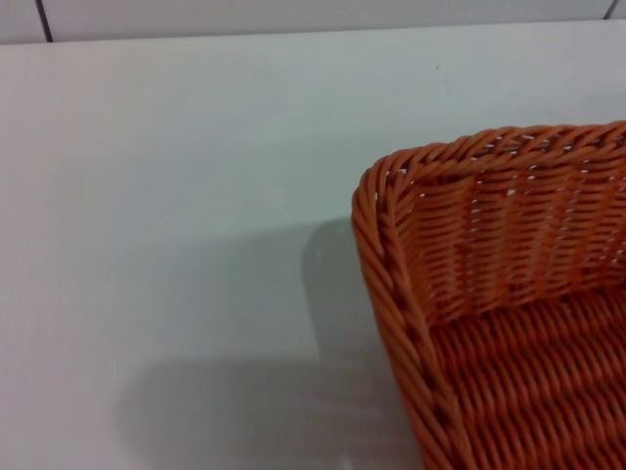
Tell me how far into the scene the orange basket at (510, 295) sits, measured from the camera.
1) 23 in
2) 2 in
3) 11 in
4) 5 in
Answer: 3
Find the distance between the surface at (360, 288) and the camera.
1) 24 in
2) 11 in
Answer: 2
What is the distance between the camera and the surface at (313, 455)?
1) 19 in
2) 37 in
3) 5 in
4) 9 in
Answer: 4
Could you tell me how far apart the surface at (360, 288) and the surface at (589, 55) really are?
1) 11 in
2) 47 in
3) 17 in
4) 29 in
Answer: 1
